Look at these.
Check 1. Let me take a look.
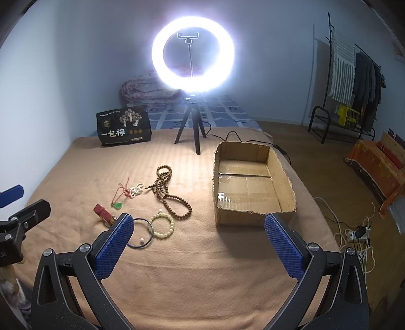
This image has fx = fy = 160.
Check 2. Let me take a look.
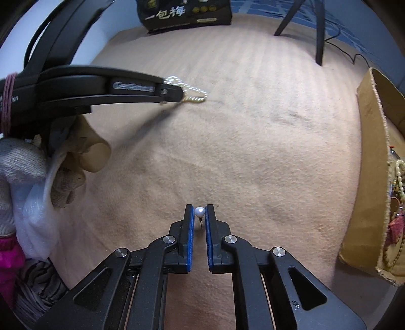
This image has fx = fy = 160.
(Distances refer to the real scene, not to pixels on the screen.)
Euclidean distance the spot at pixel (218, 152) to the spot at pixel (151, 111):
4 inches
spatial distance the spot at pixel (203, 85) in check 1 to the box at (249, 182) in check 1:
13 inches
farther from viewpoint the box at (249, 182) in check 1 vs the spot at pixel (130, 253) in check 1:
the box at (249, 182) in check 1
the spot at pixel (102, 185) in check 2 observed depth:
7 inches
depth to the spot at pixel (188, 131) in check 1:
26 inches
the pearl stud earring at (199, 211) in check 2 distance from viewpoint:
5 inches
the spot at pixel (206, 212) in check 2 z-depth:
4 inches
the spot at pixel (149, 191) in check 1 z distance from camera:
15 inches
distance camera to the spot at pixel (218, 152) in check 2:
6 inches
